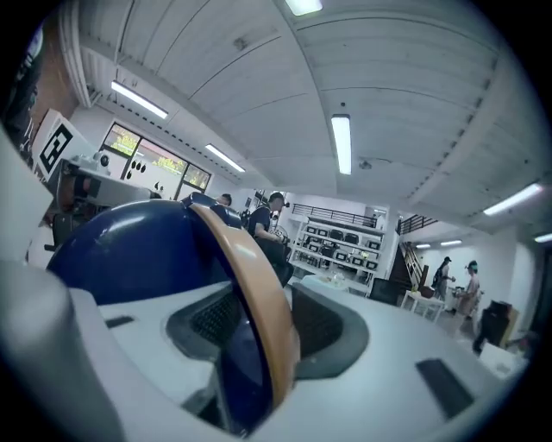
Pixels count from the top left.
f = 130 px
please estimate depth for point (182,158)
Measure in m.
3.31 metres
Would you say point (277,187) or point (232,105) is farther from the camera?
point (277,187)
Depth check: is point (377,129) in front of point (313,234) from the camera's point of view? (yes/no)
yes
Estimate how far point (377,129) lies from point (182,158) in the physical scene. Measure in m.
4.61 metres
Find which of point (372,241) and point (178,136) lies farther from the camera.
point (178,136)
